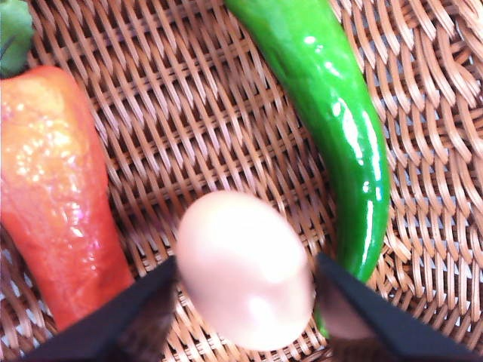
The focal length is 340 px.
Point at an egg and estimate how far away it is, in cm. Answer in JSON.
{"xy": [245, 273], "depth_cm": 9.6}
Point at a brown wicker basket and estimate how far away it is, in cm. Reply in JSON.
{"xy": [193, 113], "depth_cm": 14.4}
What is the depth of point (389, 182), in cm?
13.3
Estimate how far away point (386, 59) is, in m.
0.13
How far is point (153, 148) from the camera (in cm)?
14.1
